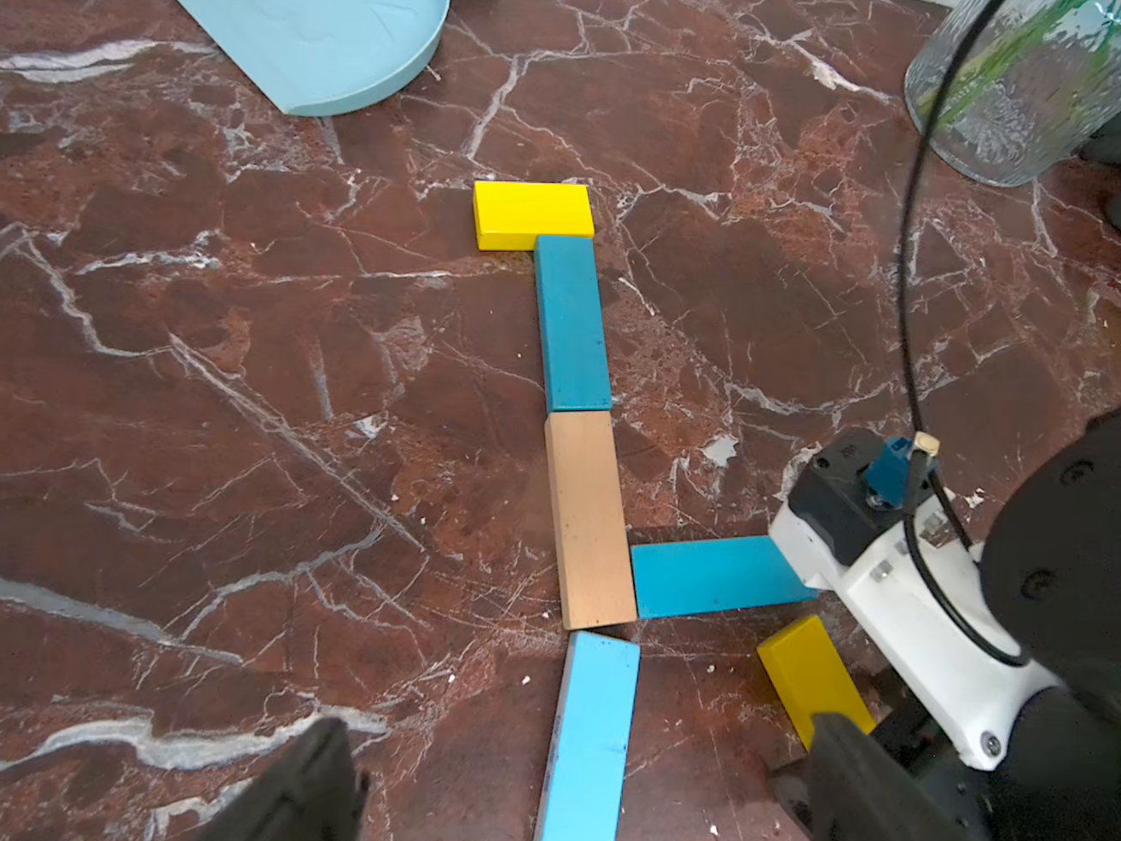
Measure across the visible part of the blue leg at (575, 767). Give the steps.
Actual span ≈ 3.1 cm
Endpoints: (547, 763), (624, 776)
Apparent span = √((624 - 547)² + (776 - 763)²) = 78 px
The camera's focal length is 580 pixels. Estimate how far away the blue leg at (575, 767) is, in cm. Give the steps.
Distance from the camera = focal length · actual span / apparent span = 580 · 3.1 / 78 = 23.1 cm
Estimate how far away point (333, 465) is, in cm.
25.0
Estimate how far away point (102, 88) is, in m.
0.279
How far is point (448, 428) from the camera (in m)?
0.268
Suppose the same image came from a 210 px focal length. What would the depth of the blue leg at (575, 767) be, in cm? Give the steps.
Distance from the camera = focal length · actual span / apparent span = 210 · 3.1 / 78 = 8.3 cm
